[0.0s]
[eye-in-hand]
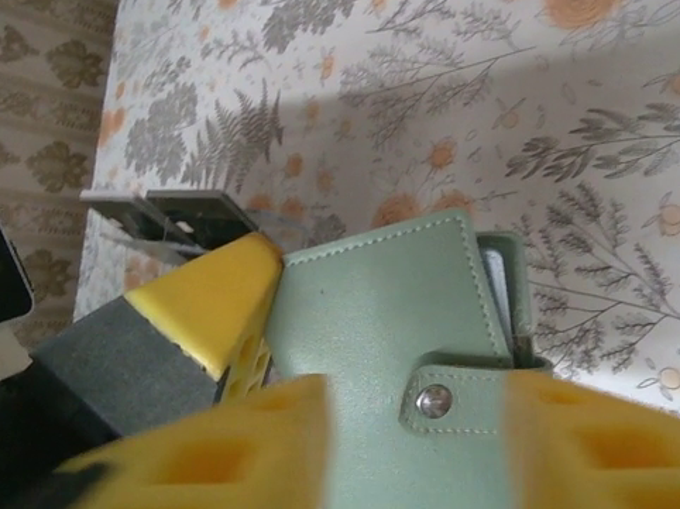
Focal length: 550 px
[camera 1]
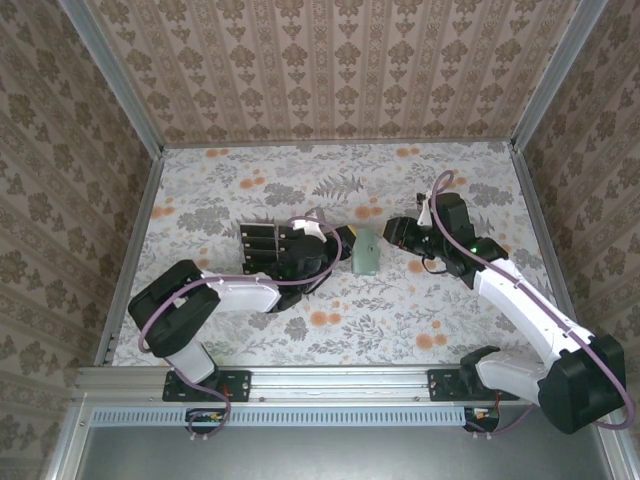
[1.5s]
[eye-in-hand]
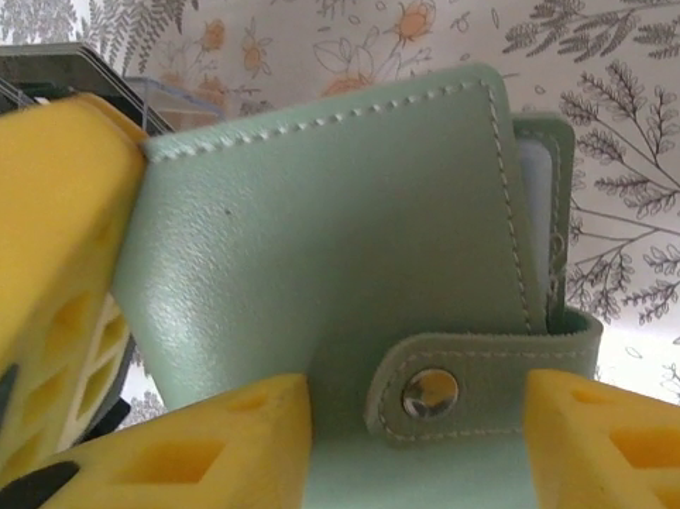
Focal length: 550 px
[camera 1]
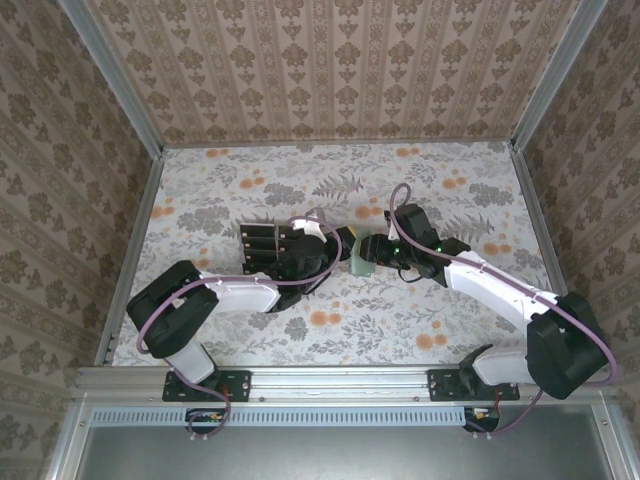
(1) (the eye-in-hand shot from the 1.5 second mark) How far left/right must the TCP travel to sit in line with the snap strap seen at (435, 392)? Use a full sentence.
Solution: The lateral move that lines the hand up with the snap strap seen at (435, 392) is 3 millimeters right.
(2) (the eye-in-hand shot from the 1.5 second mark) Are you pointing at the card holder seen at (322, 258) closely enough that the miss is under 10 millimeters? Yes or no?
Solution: No.
